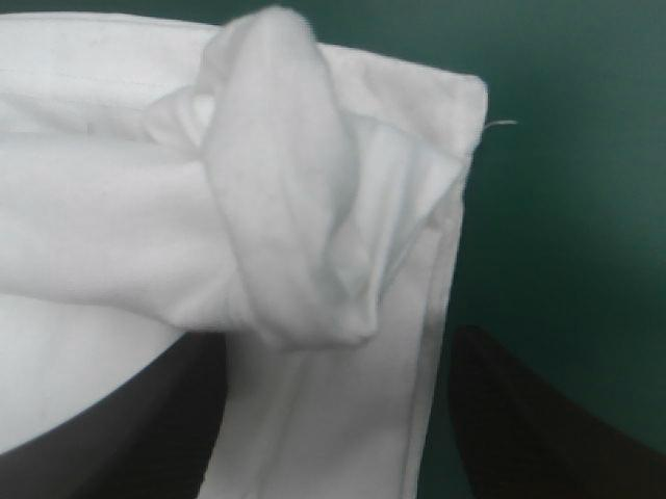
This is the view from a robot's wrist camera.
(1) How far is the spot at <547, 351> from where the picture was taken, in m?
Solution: Its depth is about 0.126 meters.
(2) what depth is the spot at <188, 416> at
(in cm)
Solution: That's 9.6 centimeters.
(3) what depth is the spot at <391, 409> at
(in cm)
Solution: 13.1 centimeters, roughly.
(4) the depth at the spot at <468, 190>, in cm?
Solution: It's about 12.3 centimeters away.
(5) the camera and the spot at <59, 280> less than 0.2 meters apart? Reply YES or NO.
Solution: YES
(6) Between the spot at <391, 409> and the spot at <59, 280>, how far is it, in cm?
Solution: About 8.5 centimeters, straight-line.
